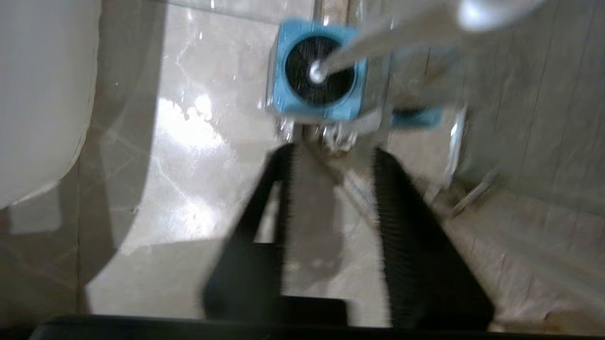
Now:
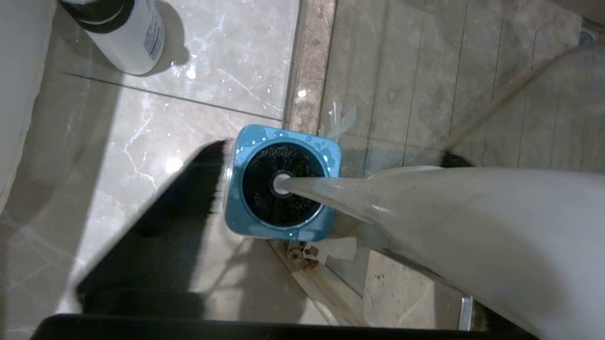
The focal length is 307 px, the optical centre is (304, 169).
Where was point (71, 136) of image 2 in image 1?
[132, 52]
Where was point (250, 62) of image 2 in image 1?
out of view
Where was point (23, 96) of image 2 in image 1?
[91, 15]
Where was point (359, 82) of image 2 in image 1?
out of view
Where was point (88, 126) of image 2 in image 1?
[144, 42]
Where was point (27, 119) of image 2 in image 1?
[96, 37]
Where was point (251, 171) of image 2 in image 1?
[291, 63]
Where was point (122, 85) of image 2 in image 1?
[167, 2]
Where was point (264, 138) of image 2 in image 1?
[300, 32]
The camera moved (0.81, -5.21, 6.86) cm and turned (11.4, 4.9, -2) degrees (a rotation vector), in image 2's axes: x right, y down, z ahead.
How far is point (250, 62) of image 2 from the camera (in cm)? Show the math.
In image 1: out of view, so can't triangulate
Depth by eye: about 44.9 cm
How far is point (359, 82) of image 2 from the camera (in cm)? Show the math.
In image 1: out of view, so can't triangulate
Depth by eye: about 47.3 cm
